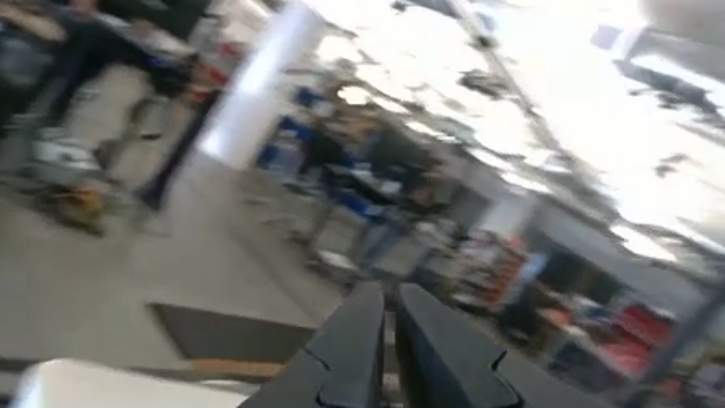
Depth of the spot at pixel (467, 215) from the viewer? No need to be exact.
Somewhere near 17 ft.
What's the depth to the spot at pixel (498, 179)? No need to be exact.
About 17 ft from the camera.
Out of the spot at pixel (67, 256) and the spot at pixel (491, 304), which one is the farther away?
The spot at pixel (491, 304) is farther.
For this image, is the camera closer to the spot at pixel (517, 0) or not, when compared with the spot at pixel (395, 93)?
Yes.
